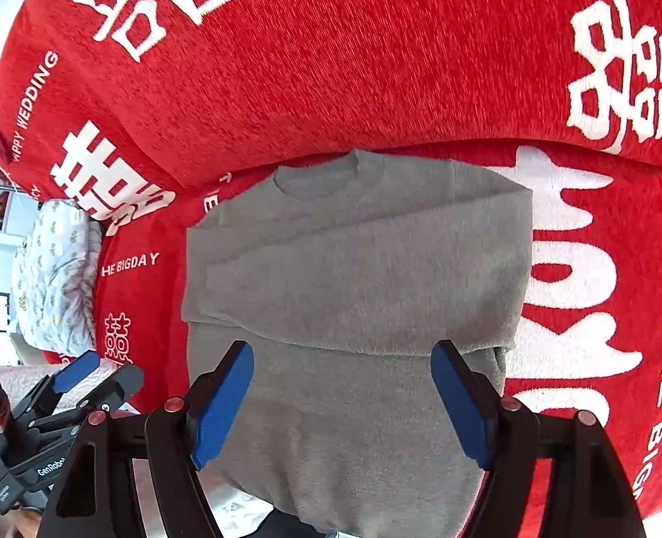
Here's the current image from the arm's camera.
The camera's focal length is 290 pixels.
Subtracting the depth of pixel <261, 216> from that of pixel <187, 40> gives -18.1 centimetres.
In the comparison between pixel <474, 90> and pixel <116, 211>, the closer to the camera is pixel <474, 90>.
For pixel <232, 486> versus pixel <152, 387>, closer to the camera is pixel <232, 486>.
